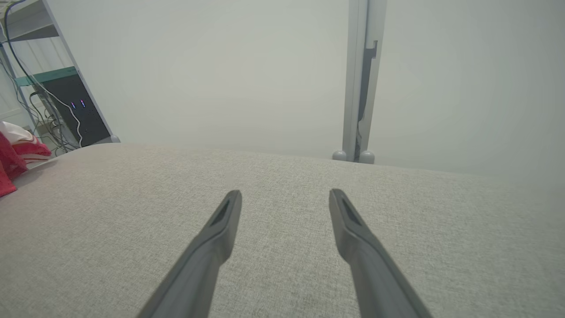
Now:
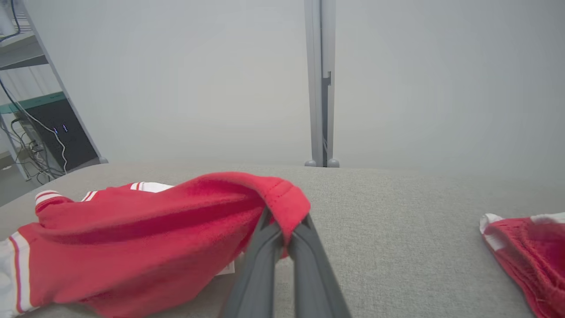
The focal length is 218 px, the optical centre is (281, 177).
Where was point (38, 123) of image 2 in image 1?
[53, 97]
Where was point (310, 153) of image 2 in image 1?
[341, 141]
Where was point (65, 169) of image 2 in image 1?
[80, 146]
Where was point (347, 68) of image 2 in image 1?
[398, 37]
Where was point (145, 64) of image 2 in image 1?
[155, 30]
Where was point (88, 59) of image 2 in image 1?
[96, 26]
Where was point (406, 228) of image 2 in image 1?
[515, 279]
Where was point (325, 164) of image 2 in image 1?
[356, 157]
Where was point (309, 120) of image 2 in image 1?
[342, 102]
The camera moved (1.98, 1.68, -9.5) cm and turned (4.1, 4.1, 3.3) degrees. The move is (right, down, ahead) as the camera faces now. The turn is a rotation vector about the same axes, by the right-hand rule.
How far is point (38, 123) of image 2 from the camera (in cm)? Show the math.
In image 1: (53, 97)
Lens distortion: too large to triangulate
Depth ≈ 136.4 cm
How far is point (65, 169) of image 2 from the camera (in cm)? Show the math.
In image 1: (80, 146)
Lens distortion: too large to triangulate
Depth ≈ 153.5 cm
